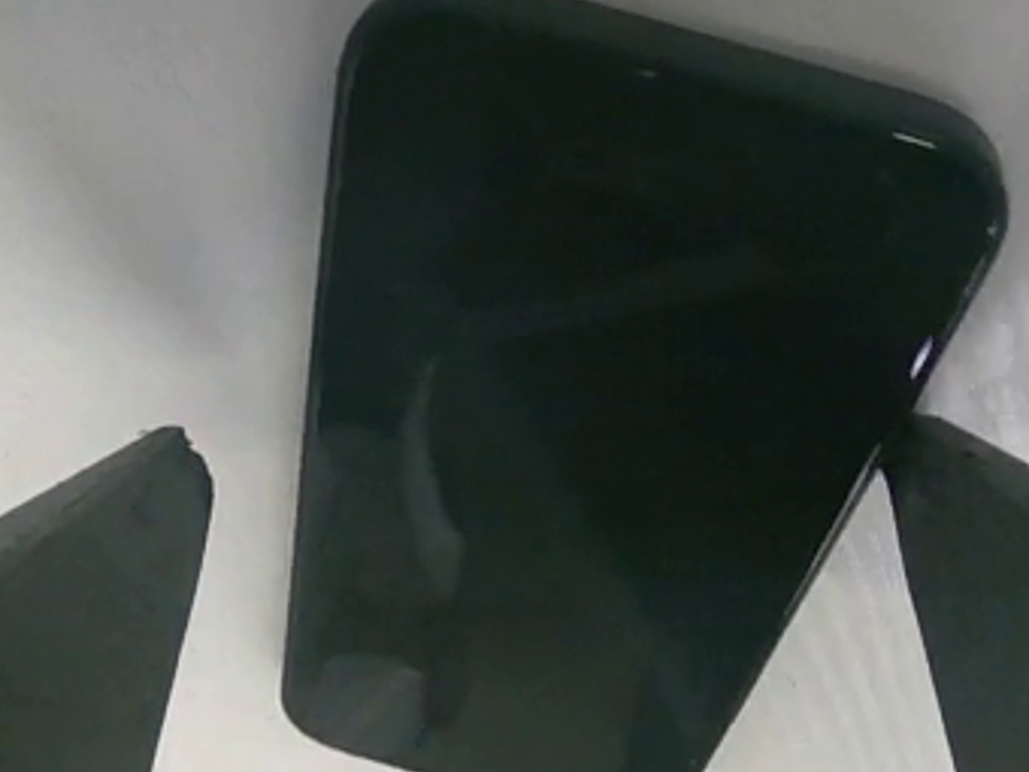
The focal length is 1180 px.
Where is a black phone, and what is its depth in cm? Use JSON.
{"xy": [652, 270], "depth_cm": 13.4}
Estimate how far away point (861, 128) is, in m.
0.12
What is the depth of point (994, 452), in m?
0.13
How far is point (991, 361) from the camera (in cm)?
14.3
